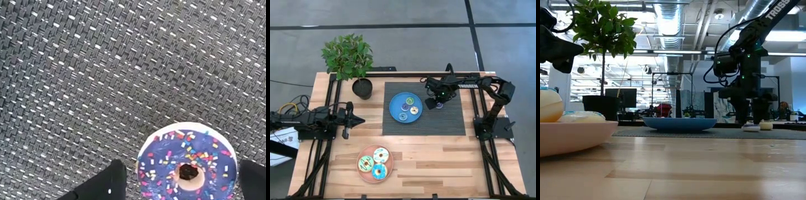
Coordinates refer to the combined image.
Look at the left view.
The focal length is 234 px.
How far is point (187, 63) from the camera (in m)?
0.11
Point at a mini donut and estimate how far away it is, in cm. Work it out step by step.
Position in the image: (187, 171)
Edges: (137, 170), (236, 170)
Apparent size = 236 - 137 = 99 px
Physical size ≈ 4.7 cm
Distance = focal length * physical size / apparent size = 234 * 4.7 / 99 = 11.1 cm
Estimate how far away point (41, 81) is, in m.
0.12
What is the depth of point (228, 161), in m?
0.11
